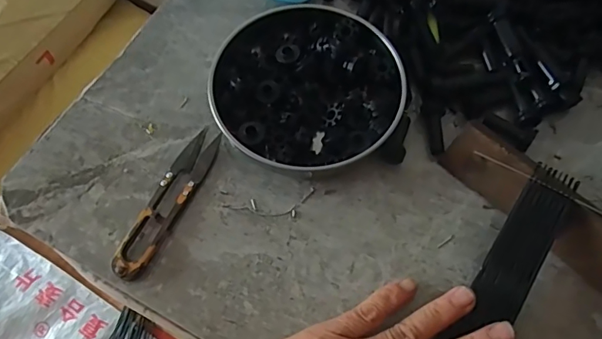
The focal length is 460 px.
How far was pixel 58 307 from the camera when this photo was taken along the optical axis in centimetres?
104.5

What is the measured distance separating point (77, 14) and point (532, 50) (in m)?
1.04

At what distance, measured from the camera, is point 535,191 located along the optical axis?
0.30 meters

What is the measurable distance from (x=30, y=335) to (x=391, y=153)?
102.7 centimetres

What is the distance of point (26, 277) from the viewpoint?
1.07 meters

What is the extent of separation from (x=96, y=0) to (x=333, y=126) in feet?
3.29

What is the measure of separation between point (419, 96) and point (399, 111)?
0.05 m

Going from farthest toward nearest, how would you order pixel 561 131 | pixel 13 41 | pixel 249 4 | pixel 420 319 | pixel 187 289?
pixel 13 41 > pixel 249 4 > pixel 561 131 > pixel 187 289 > pixel 420 319

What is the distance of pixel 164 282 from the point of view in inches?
11.94

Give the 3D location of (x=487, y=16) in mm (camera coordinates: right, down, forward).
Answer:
(151, -124, 375)

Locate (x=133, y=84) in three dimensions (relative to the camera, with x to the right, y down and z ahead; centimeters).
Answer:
(-13.2, -6.7, 36.8)

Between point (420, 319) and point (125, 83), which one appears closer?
point (420, 319)

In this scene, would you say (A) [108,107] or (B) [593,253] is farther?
(A) [108,107]

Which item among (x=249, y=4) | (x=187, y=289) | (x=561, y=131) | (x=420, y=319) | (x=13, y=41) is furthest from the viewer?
(x=13, y=41)

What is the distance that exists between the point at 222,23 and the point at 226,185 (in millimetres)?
149

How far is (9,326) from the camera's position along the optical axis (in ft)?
3.37

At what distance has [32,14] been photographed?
99.8cm

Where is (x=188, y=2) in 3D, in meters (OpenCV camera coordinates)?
(-0.098, -0.146, 0.409)

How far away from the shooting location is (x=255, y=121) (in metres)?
0.34

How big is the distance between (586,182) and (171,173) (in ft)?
0.98

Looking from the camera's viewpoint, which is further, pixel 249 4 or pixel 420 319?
pixel 249 4

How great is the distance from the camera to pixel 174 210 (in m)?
0.32

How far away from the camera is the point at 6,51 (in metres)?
0.96
